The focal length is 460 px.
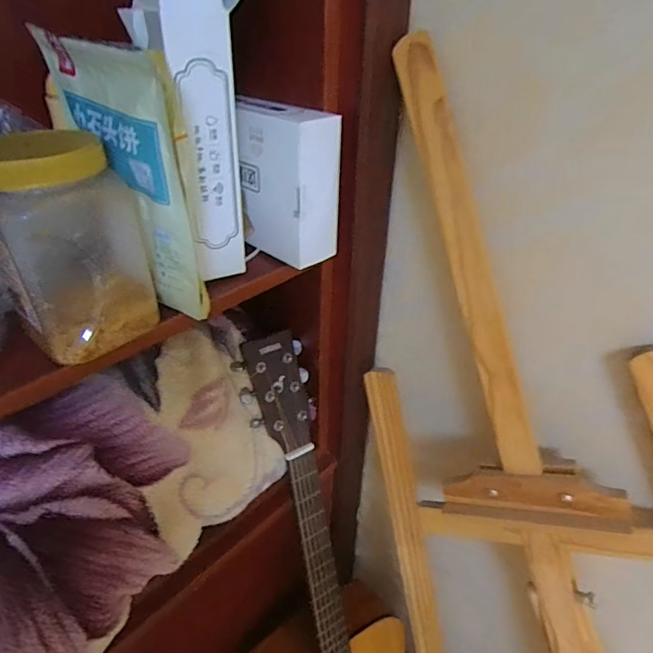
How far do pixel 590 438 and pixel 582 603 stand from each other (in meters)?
0.180

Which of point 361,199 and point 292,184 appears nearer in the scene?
point 292,184

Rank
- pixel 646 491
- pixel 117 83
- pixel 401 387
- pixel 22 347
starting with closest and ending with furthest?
1. pixel 117 83
2. pixel 22 347
3. pixel 646 491
4. pixel 401 387

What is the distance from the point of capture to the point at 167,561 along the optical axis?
0.551 meters

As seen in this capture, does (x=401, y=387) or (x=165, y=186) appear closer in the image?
(x=165, y=186)

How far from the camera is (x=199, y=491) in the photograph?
0.580 m

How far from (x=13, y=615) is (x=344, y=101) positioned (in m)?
0.601

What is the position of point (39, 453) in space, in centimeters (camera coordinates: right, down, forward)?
(-31.4, 13.8, 50.4)

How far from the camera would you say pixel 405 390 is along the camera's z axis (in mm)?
645

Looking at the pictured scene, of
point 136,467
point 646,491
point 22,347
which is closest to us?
point 22,347

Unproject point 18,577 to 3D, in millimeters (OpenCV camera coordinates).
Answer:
(-315, 256, 477)

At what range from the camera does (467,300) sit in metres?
0.464

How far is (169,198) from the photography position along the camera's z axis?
0.352m

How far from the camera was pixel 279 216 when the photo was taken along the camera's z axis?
49.5 centimetres

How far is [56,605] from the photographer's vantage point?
46.8 cm

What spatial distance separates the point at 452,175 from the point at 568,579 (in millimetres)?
460

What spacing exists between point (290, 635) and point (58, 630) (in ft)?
1.723

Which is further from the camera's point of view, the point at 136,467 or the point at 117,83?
the point at 136,467

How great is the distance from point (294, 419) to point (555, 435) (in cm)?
32.1

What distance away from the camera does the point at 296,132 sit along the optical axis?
1.359 ft

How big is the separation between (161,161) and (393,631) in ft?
2.810

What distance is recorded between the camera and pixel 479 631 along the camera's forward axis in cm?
81.5

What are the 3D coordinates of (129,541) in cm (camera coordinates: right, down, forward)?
(-21.8, 23.7, 51.6)
